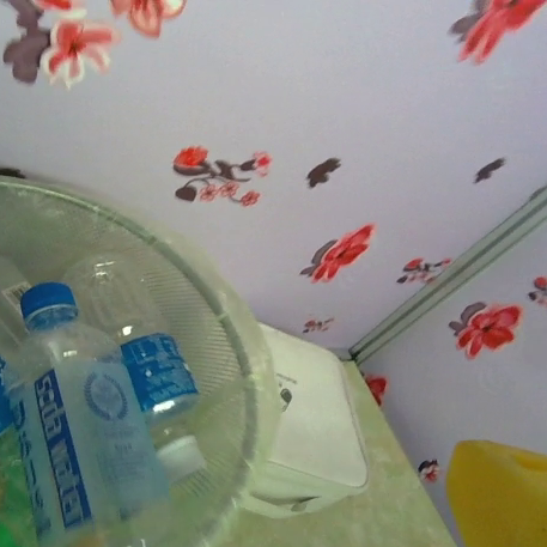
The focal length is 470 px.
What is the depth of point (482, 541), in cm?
8.1
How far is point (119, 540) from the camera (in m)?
0.211
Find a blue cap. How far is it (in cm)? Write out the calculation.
Pixel: (48, 293)
Edges: (20, 304), (71, 291)
Size in the image = sqrt((71 - 20)^2 + (304 - 291)^2) = 53 px
Actual size ≈ 3.1 cm
Depth = focal length * actual size / size in the image = 470 * 3.1 / 53 = 27.5 cm
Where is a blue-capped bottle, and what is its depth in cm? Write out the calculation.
Pixel: (93, 469)
Edges: (19, 435), (138, 410)
Size in the image = sqrt((138 - 19)^2 + (435 - 410)^2) = 122 px
Actual size ≈ 6.2 cm
Depth = focal length * actual size / size in the image = 470 * 6.2 / 122 = 23.9 cm
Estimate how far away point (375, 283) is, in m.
0.774
